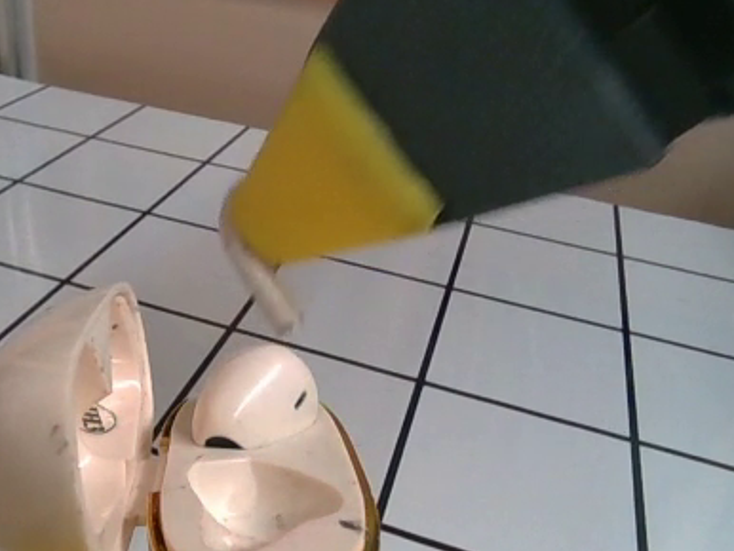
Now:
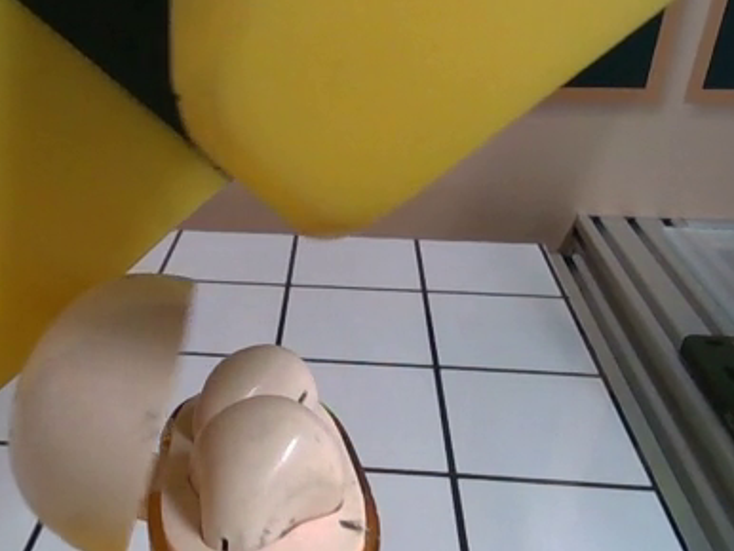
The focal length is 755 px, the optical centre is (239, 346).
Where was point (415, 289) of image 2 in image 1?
[610, 252]
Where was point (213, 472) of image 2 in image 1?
moved
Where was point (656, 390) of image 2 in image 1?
out of view
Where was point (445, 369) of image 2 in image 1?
[636, 336]
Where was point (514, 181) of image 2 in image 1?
out of view
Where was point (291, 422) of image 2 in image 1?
moved
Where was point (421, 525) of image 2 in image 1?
[592, 481]
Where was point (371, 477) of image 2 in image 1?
[541, 423]
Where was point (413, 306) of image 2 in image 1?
[606, 268]
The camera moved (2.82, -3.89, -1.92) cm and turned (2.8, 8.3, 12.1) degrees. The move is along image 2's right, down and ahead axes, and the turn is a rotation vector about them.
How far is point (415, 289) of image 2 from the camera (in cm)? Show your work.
Same point in image 1: (610, 252)
Lens distortion: small
Corrected for the turn = (610, 252) rotated by (-2.8, -8.3, -12.1) degrees = (459, 233)
Shift in y = 233 - 289 = -56 px
Pixels from centre = 233 - 346 = -113 px
Depth = (focal length × move down - pixels from centre × move ahead) / shift = (755 × (-3.89) - (-113) × (-1.92)) / (-56) = (-2936.95 - 216.96) / (-56) = -3153.91 / (-56) = 56.3 cm
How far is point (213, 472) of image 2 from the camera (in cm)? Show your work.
Same point in image 1: it moved, so can't triangulate
Depth ≈ 6.5 cm
